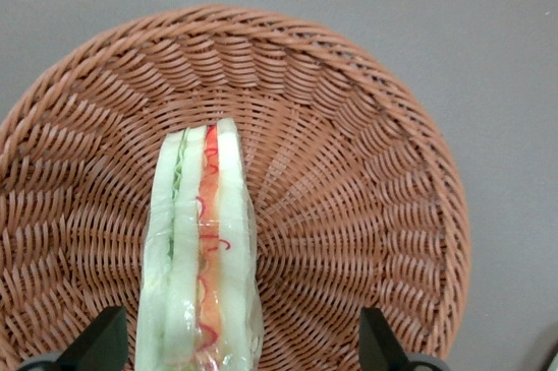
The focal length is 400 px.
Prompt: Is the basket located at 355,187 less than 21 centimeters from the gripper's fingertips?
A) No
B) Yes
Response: B

